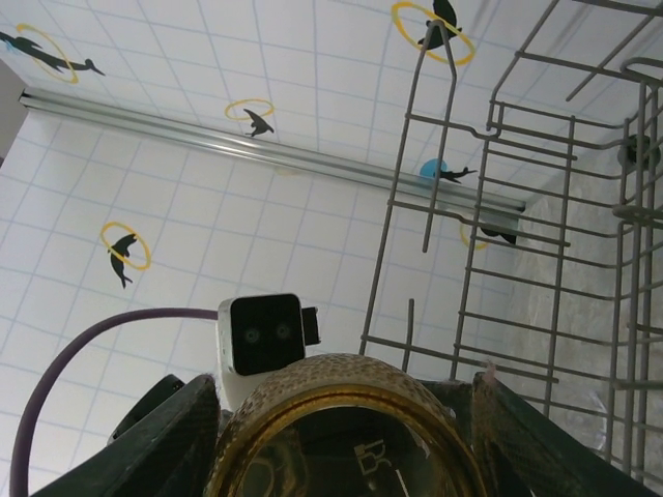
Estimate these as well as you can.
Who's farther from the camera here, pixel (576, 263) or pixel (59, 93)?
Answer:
pixel (59, 93)
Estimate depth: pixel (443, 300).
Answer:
about 28.1 inches
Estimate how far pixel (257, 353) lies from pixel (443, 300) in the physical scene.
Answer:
about 21.7 inches
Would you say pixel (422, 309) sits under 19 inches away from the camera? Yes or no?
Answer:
no
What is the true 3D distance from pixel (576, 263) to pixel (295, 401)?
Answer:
about 19.6 inches
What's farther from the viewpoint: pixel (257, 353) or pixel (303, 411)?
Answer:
pixel (257, 353)
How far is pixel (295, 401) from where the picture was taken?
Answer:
about 3.4 inches
